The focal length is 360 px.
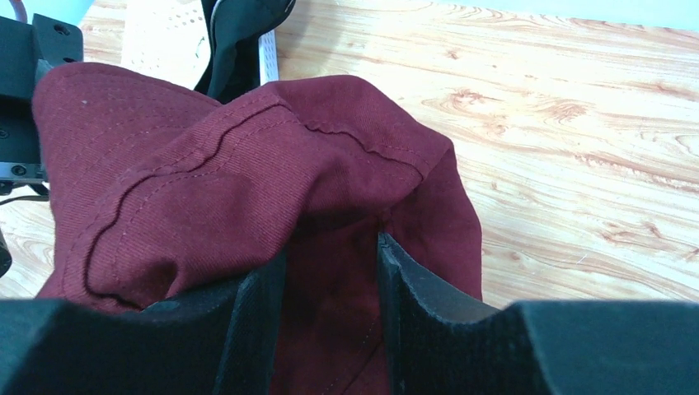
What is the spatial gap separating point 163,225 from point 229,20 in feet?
1.230

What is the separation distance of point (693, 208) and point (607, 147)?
0.324 ft

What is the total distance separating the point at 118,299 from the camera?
0.094 metres

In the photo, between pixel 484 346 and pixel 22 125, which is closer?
pixel 484 346

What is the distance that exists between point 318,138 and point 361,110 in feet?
0.120

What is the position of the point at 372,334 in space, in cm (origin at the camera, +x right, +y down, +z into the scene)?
(1.1, 6.0, 15.2)

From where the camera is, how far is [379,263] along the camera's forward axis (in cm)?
12.7

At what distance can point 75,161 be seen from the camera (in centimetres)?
12.0

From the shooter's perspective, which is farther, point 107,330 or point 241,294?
point 241,294

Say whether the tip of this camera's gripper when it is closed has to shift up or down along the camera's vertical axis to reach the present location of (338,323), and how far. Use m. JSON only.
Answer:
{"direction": "down", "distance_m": 0.036}

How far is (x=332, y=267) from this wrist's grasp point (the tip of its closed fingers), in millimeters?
13

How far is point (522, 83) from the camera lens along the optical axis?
0.449 metres

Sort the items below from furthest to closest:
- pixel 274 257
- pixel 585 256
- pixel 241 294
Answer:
pixel 585 256
pixel 274 257
pixel 241 294

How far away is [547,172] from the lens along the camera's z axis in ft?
1.337

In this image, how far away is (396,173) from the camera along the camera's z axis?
0.143 meters

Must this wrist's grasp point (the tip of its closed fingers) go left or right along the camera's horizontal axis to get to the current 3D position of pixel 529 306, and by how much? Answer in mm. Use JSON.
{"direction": "right", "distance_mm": 24}

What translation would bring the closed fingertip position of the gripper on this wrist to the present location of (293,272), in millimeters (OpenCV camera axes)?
(-16, 13, 2)

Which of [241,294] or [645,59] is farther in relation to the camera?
[645,59]

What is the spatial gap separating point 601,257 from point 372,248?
13.05 inches

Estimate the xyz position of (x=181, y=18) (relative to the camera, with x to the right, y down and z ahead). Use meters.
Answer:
(-0.269, -0.290, 0.574)

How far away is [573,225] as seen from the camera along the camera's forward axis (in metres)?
0.383

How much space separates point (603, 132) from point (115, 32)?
79.9cm

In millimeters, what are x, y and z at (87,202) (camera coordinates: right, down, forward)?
(-80, 2, 108)

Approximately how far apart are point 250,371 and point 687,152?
503mm

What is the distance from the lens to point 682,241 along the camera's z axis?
357mm

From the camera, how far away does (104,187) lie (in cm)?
11.0

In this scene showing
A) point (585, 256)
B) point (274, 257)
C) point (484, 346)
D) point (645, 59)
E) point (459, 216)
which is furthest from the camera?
point (645, 59)
